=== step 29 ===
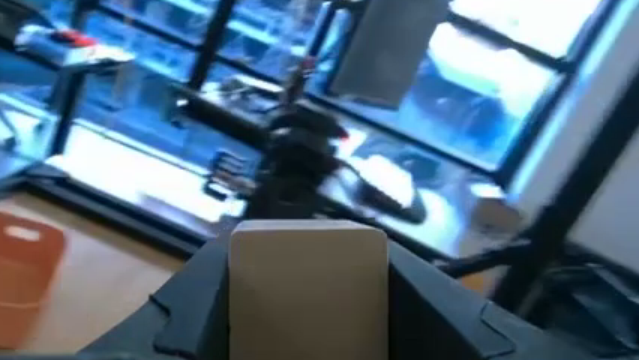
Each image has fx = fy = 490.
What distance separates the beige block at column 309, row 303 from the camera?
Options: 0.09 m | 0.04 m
0.09 m
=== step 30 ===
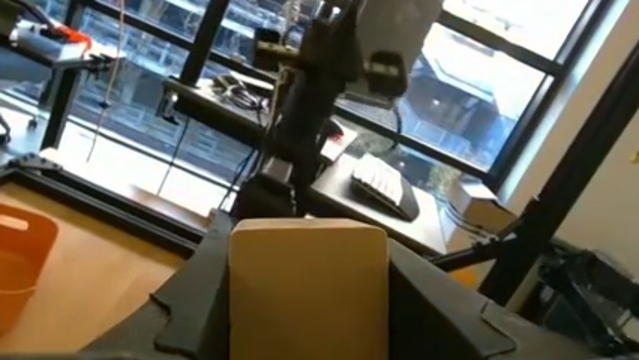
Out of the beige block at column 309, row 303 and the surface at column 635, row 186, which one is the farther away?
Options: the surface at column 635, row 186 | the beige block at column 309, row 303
the surface at column 635, row 186
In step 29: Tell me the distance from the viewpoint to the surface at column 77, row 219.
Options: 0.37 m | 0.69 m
0.69 m
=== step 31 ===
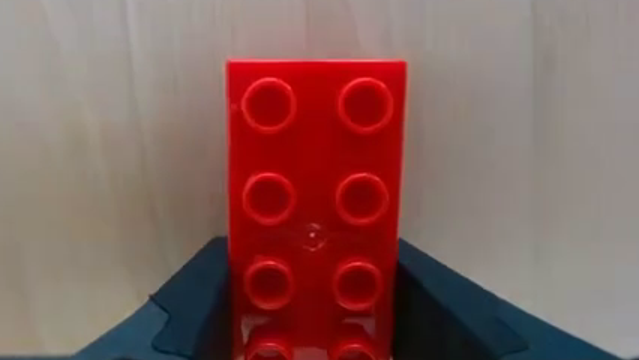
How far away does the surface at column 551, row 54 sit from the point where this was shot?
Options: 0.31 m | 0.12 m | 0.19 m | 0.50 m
0.12 m
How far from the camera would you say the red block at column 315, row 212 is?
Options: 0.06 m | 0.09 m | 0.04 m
0.09 m
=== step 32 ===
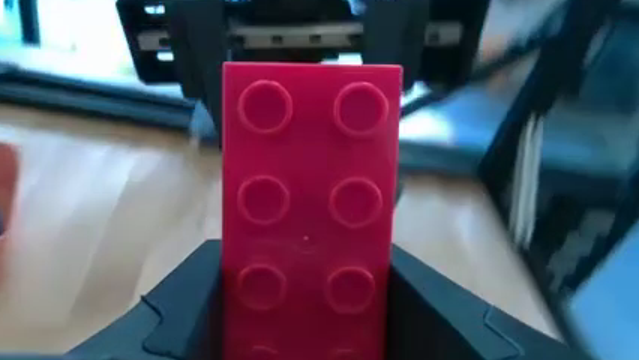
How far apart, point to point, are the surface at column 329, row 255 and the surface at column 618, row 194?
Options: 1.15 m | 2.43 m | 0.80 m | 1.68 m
0.80 m
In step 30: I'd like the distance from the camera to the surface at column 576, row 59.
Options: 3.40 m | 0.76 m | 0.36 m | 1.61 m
3.40 m
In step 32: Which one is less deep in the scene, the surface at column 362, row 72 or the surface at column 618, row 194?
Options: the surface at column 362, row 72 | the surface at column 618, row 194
the surface at column 362, row 72
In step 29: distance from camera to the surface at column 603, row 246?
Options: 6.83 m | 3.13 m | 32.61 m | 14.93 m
3.13 m
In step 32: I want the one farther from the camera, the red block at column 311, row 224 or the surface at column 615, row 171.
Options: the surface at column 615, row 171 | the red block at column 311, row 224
the surface at column 615, row 171
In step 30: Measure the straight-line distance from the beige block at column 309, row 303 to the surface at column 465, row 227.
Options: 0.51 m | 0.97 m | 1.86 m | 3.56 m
3.56 m
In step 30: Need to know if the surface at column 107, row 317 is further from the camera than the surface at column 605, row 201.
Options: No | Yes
No
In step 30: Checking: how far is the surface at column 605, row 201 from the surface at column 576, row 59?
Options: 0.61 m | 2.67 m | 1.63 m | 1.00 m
1.00 m
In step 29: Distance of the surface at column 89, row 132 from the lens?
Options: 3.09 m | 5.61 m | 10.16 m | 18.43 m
3.09 m
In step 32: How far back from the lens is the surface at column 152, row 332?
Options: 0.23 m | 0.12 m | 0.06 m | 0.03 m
0.06 m
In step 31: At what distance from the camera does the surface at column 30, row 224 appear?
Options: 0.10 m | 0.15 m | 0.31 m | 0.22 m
0.10 m
